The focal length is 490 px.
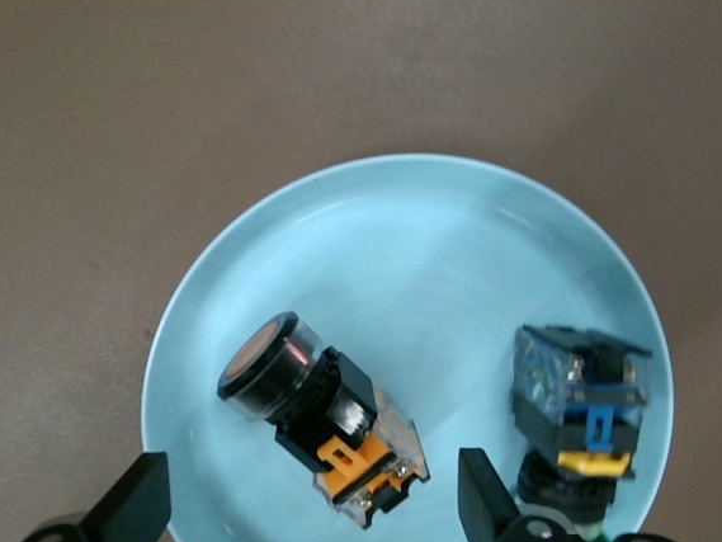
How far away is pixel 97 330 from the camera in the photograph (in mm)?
181

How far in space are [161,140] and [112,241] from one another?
0.041m

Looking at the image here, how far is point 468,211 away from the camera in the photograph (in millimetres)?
178

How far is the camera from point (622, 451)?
156 millimetres

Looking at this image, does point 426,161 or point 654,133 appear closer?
point 426,161

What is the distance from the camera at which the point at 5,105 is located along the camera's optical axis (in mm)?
170

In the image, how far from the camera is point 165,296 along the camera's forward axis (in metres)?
0.181

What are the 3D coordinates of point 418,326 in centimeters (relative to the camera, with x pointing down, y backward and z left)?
(2.1, -18.4, -2.1)

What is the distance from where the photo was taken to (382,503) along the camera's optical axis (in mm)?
153

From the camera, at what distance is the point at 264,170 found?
7.00 inches

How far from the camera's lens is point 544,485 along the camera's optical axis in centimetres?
16.3

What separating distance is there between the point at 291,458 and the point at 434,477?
0.184ft

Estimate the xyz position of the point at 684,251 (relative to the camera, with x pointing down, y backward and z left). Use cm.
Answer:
(-0.7, -18.9, -12.3)

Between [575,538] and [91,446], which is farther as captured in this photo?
[91,446]

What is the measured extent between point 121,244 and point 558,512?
0.178 metres

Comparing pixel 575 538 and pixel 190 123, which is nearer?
pixel 575 538

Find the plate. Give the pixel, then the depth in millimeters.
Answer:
(418, 257), 181 millimeters

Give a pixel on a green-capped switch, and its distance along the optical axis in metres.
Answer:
[583,411], 0.156 metres
